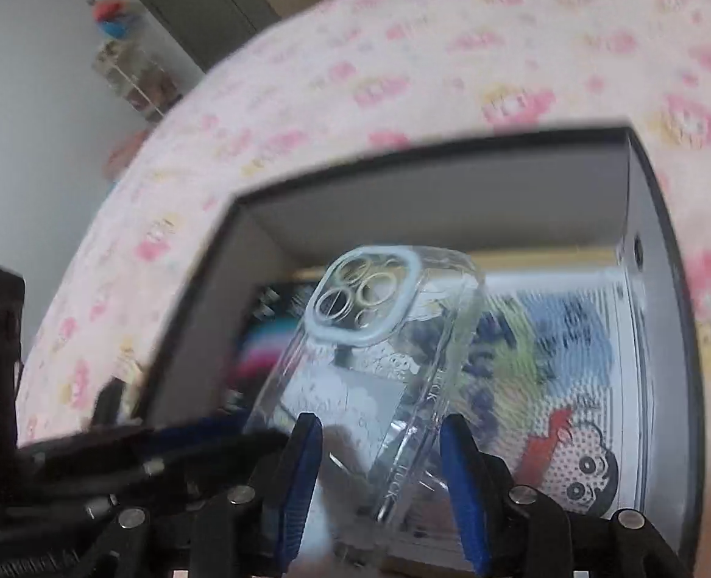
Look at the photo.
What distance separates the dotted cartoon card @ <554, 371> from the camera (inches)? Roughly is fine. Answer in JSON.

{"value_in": 7}

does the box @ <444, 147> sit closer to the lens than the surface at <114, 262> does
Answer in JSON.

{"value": true}

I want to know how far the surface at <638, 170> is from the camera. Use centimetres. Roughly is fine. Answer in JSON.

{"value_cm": 15}

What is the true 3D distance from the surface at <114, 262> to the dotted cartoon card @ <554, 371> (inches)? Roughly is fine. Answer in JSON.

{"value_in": 27}

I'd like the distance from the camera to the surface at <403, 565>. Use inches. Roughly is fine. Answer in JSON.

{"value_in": 6}

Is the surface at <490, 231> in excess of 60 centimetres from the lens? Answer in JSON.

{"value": false}

